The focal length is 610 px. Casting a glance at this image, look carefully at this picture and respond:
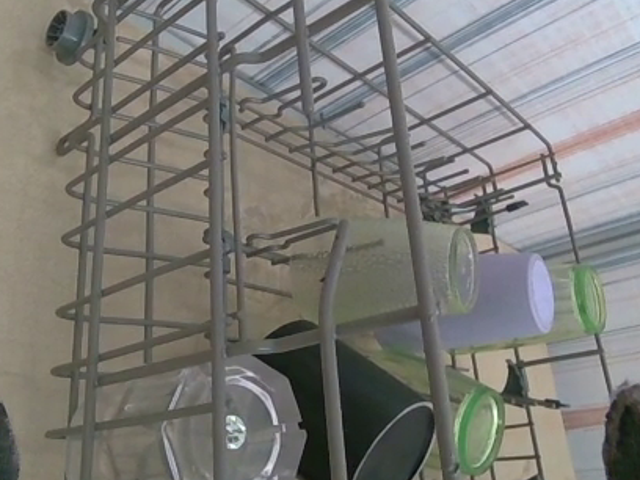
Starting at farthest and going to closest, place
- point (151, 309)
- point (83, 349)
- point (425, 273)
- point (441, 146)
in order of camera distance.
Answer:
point (441, 146), point (151, 309), point (83, 349), point (425, 273)

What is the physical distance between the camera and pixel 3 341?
31.4 cm

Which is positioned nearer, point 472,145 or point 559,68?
point 559,68

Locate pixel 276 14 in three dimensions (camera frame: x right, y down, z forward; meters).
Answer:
(-0.035, -0.183, 0.488)

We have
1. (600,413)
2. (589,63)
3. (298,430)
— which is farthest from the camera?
(600,413)

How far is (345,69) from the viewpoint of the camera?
537mm

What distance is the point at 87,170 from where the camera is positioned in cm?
37.0

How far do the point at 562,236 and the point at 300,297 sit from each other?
0.684 meters

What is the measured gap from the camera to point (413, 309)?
185 mm

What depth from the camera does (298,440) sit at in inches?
10.59

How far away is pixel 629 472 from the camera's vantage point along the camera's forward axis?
0.089 m

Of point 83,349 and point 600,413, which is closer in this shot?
point 83,349

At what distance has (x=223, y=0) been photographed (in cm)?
48.9

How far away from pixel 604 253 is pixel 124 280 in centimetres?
82.2

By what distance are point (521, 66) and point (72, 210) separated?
17.64 inches

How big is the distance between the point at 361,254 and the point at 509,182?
0.474 metres

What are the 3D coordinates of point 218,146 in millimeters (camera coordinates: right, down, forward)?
(-41, -38, 244)

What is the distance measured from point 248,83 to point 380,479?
1.206 ft

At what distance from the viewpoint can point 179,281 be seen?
0.419 metres

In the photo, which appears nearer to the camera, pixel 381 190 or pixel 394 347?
pixel 394 347

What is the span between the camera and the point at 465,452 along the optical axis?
43.1 cm

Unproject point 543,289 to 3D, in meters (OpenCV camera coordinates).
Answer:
(0.169, 0.037, 0.471)

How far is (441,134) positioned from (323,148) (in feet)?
0.480
